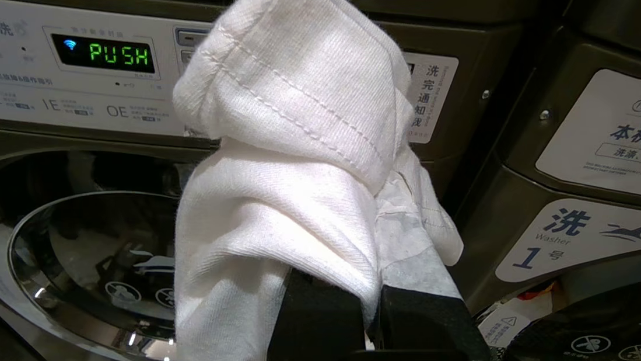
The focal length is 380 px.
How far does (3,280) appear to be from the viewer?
0.53m

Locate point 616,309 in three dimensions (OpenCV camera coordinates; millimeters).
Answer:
(402, 176, 509)

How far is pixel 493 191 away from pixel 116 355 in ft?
2.21

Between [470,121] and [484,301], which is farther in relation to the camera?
[484,301]

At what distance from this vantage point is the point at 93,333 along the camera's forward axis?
24.62 inches

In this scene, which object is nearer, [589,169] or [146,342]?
[589,169]

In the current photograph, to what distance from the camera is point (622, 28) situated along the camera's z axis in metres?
0.27

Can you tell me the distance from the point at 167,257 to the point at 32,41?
0.30 metres

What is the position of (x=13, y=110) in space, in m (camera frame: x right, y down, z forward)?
(-0.258, -0.059, 0.317)

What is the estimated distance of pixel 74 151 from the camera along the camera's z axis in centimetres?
36.4

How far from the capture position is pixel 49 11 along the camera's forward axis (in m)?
0.26

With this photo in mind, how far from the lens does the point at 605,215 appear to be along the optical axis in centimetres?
36.8

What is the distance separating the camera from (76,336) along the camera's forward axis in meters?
0.62

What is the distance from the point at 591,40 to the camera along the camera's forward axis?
28.1cm

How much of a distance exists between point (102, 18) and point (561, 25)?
13.47 inches

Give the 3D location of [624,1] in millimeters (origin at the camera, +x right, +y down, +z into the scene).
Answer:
(208, -123, 258)

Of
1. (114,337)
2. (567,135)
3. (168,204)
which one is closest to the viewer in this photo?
(567,135)

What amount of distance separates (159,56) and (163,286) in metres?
0.38

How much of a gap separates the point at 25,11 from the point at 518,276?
1.761 ft

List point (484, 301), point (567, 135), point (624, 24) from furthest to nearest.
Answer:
point (484, 301), point (567, 135), point (624, 24)

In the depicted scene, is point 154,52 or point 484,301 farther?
point 484,301

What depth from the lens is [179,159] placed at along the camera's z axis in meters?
0.36

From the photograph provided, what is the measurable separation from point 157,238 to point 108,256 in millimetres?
85
